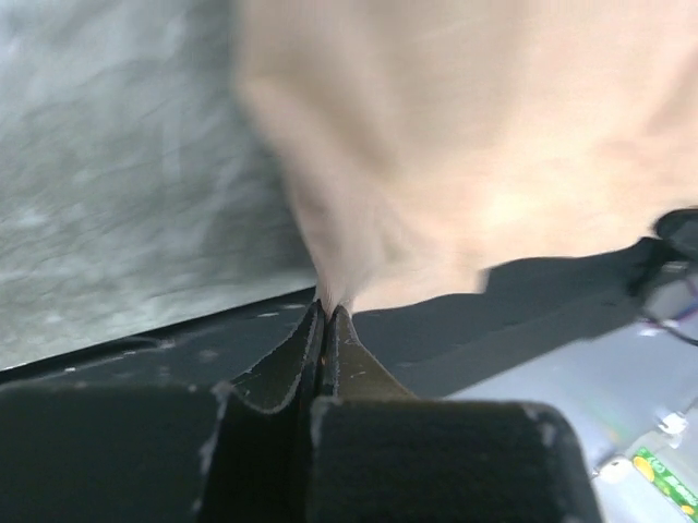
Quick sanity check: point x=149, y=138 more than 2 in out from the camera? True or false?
true
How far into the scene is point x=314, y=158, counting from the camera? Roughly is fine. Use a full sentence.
Seen from the camera, point x=314, y=158 lies at a depth of 15 cm.
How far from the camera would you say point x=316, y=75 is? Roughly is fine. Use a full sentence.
Measured from the camera, point x=316, y=75 is 13 cm away.
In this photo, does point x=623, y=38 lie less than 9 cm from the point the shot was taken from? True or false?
false
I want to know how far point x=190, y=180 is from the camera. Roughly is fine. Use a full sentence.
The range from the camera to point x=190, y=180 is 13 cm.
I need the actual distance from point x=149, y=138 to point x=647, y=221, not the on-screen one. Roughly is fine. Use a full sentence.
The real-world distance between point x=149, y=138 and point x=647, y=221 is approximately 26 cm.
